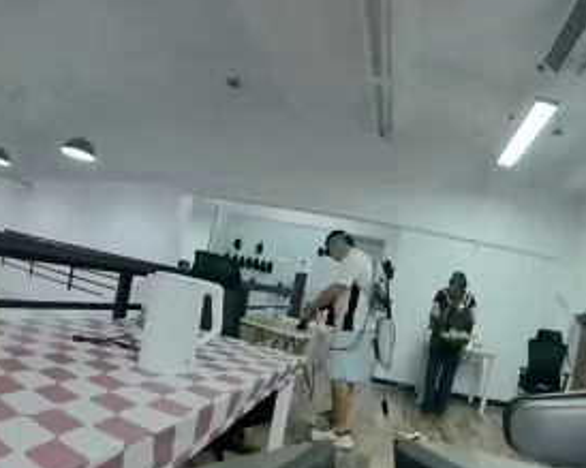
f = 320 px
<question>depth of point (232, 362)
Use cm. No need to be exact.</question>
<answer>103 centimeters</answer>
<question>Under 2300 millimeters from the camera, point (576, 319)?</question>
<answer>no</answer>
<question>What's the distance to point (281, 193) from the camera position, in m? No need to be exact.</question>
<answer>4.54 meters</answer>
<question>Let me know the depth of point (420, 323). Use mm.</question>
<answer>3737 millimeters</answer>
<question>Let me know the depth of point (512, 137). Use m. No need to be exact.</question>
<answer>2.60 meters</answer>
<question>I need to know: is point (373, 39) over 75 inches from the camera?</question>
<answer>yes</answer>
